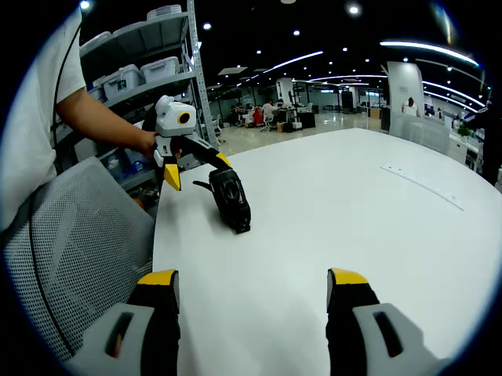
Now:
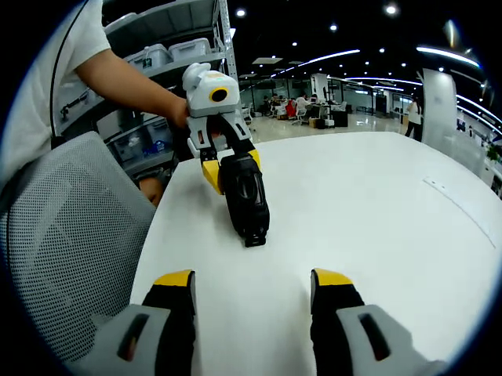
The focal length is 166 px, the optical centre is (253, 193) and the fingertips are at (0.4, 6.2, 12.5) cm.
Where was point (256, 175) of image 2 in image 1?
[237, 181]
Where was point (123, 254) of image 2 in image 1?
[133, 262]
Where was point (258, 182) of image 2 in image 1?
[239, 186]
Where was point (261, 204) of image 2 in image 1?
[243, 201]
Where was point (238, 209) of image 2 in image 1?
[227, 207]
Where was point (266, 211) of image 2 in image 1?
[247, 206]
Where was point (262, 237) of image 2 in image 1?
[247, 225]
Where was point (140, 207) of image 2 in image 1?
[141, 219]
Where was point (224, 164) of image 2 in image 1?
[212, 176]
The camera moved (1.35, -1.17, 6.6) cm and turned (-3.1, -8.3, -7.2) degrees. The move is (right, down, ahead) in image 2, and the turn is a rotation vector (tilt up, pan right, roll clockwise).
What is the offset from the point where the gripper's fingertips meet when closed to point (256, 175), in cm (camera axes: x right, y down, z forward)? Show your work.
In image 1: (237, 181)
Lens distortion: small
With the camera's turn undone = (237, 181) rotated by (3.1, 8.3, 7.2) degrees = (263, 172)
Shift in x = 263 − 256 = 7 px, too small to triangulate
Estimated depth ≈ 18.3 cm
Right of the camera = (x − centre x) × depth / focal length = (256 − 253) × 18.3 / 166 = 0.3 cm
Down from the camera = (y − centre y) × depth / focal length = (175 − 193) × 18.3 / 166 = -2.0 cm
From the fingertips = (right, down, depth) − fingertips = (0.3, -2.0, 18.3) − (0.4, 6.2, 12.5) = (-0.1, -8.2, 5.8) cm
Would closing now pinch that exact spot? no
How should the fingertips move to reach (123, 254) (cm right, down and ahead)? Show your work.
In image 1: (133, 262)
Lens distortion: too large to triangulate
Estimated depth ≈ 17.2 cm
Right of the camera ≈ -18.6 cm
Down from the camera ≈ 8.7 cm
From the fingertips = (right, down, depth) − fingertips = (-18.6, 8.7, 17.2) − (0.4, 6.2, 12.5) = (-19.0, 2.5, 4.7) cm
Would closing now pinch that exact spot? no
